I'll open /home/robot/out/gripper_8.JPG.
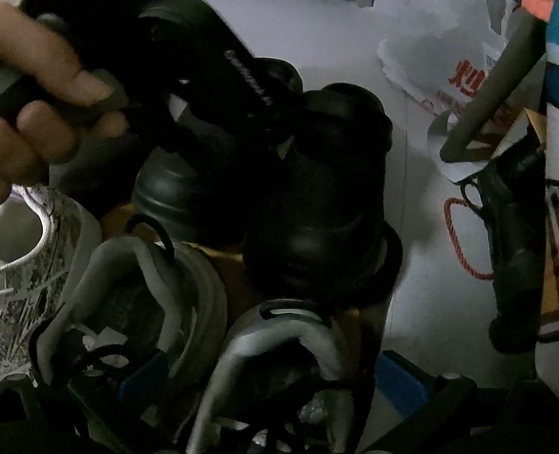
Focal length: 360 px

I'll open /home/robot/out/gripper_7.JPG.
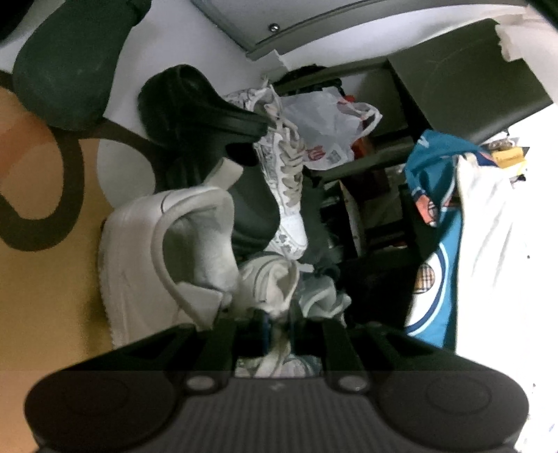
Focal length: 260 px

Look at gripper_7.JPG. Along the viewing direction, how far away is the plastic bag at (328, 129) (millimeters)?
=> 526 mm
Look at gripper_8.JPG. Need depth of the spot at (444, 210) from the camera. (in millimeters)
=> 360 mm
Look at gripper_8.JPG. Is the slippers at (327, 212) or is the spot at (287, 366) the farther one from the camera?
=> the slippers at (327, 212)
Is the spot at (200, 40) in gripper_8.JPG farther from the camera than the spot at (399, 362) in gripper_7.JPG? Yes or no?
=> yes
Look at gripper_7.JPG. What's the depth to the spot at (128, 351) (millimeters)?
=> 69 mm
